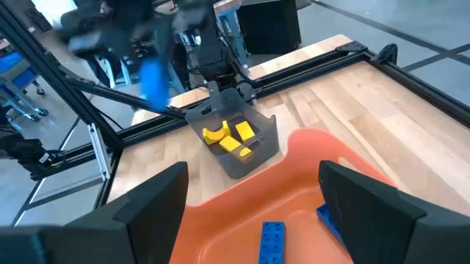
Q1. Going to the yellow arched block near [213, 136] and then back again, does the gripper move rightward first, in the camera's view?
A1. No

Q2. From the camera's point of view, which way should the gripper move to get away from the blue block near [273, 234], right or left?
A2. Left

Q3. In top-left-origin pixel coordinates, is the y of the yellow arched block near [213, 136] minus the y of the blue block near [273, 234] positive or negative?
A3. Negative

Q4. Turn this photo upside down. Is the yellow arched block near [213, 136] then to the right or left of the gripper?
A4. Right

